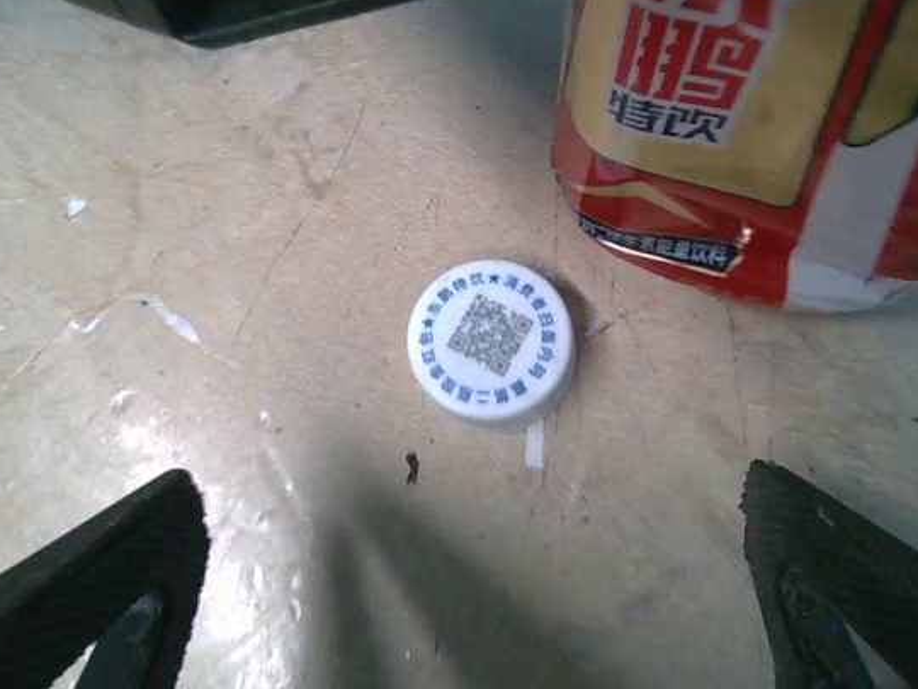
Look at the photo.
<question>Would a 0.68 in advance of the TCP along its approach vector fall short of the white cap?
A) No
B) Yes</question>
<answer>B</answer>
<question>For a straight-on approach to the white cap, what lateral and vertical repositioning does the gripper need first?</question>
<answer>0.1 in right, 0.4 in up</answer>
